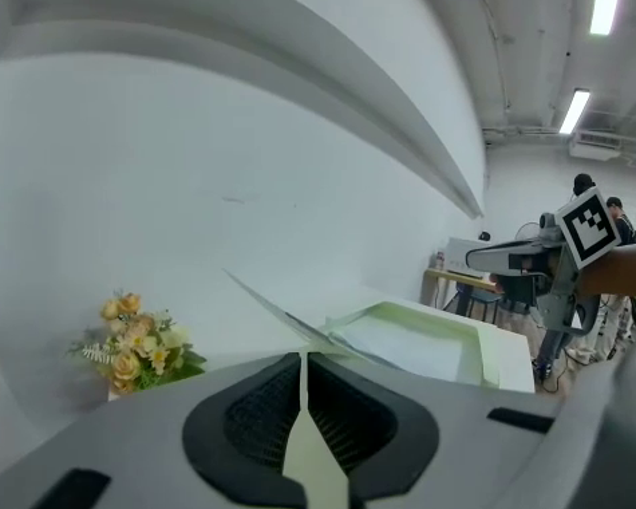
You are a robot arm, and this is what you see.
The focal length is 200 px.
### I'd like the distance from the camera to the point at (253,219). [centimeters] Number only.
46.7

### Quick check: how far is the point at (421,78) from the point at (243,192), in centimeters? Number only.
92.0

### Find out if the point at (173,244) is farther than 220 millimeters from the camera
yes

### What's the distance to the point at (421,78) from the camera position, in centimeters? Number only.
66.6

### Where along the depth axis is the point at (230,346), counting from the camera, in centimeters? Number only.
47.6

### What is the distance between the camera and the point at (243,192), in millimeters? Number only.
436

